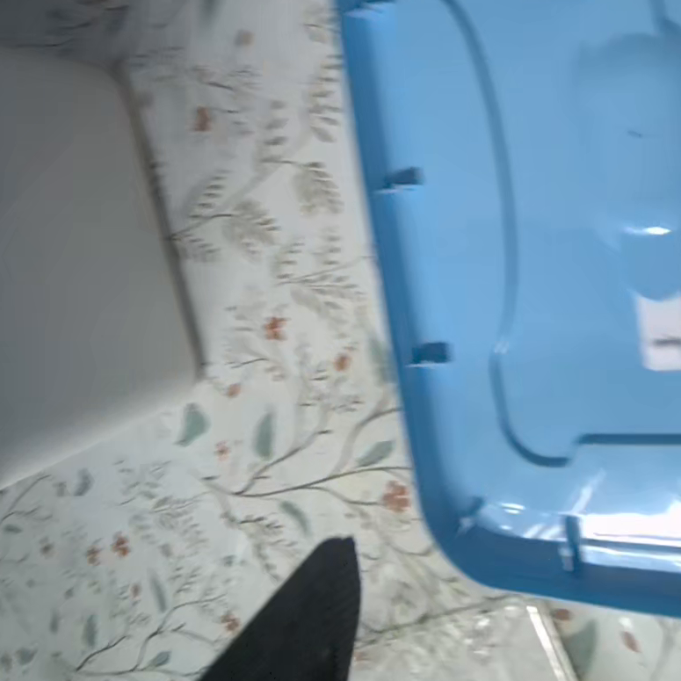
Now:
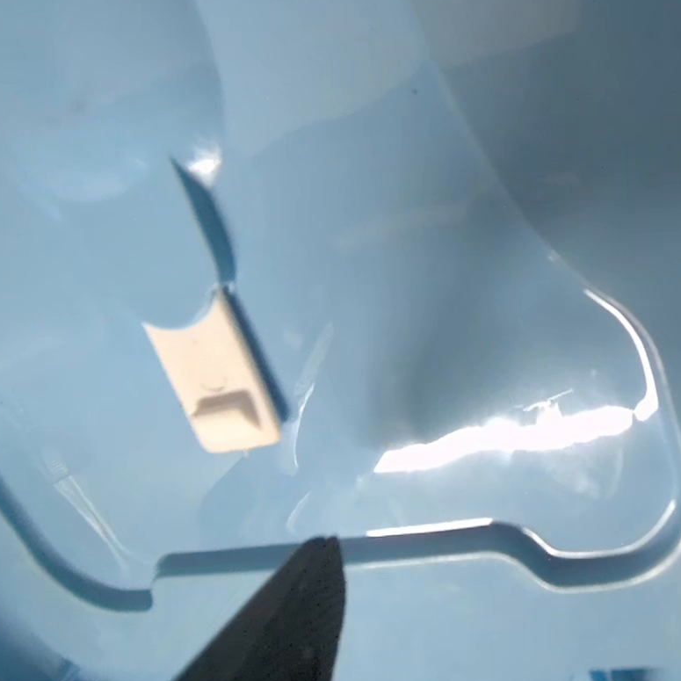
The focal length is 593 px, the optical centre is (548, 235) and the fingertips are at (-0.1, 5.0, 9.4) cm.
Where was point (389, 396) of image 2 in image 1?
out of view
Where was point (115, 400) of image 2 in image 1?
[601, 336]
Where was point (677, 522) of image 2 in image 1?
out of view
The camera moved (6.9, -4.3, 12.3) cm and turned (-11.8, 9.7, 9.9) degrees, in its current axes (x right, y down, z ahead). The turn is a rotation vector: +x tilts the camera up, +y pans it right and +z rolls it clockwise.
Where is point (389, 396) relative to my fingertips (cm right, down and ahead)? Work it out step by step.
Match in image 1: out of view, so can't triangulate
Depth ≈ 10.4 cm
Right of the camera ≈ -2.8 cm
Down from the camera ≈ 2.6 cm
From the fingertips = (right, down, depth) − fingertips = (-2.8, 2.6, 10.4) − (-0.1, 5.0, 9.4) = (-2.7, -2.4, 1.0) cm
Would closing now pinch that exact spot? no
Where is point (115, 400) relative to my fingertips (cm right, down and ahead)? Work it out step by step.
Match in image 1: (601, 336)
Lens distortion: small
With the camera's turn undone = (601, 336) rotated by (11.8, -9.7, -9.9) degrees = (506, 211)
Shift in x = 506 − 115 = 391 px
Pixels from centre = 506 − 548 = -42 px
Depth = (focal length × move right − pixels from centre × move ahead) ÷ shift = (593 × 6.9 − (-42) × 12.3) ÷ 391 = (4091.7 − (-516.6)) ÷ 391 = 4608.3 ÷ 391 = 11.8 cm
Right of the camera ≈ -8.6 cm
Down from the camera ≈ 3.1 cm
From the fingertips = (right, down, depth) − fingertips = (-8.6, 3.1, 11.8) − (-0.1, 5.0, 9.4) = (-8.5, -1.9, 2.4) cm
Would closing now pinch that exact spot? no
